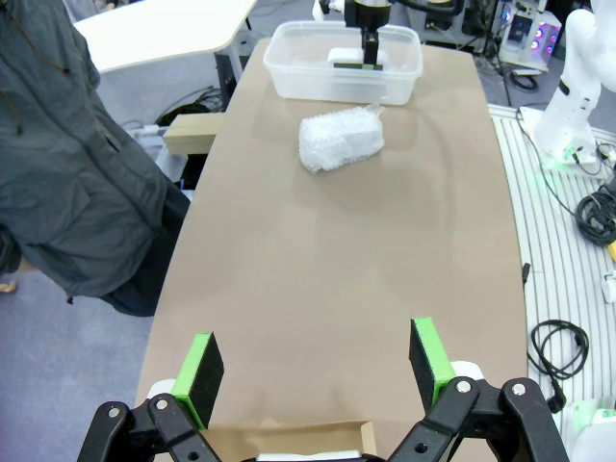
In the actual world, point <331, 401> is how far from point <37, 193>?

The distance separating point <331, 401> and point <37, 193> is roughly 22.1 inches.

How far apart, point to point, are point <382, 213> and point <421, 208>?

Measured point to point, point <382, 213> and point <421, 208> are 2.8 inches apart.

Report the depth value at point <382, 213>.

From where the picture was taken, point <382, 213> is about 23.2 inches away.

How far from the camera would you say point <331, 401> is?

Point <331, 401> has a depth from the camera of 17.8 inches.

Which is more close to camera, point <246, 208> or point <512, 141>?

Between point <246, 208> and point <512, 141>, the one closer to the camera is point <246, 208>.

What's the distance from my viewpoint to point <421, 208>?

From the lens, point <421, 208> is about 23.2 inches away.

Along the viewing direction, how far away is point <369, 351>?

In camera coordinates, point <369, 351> has a depth of 19.0 inches.

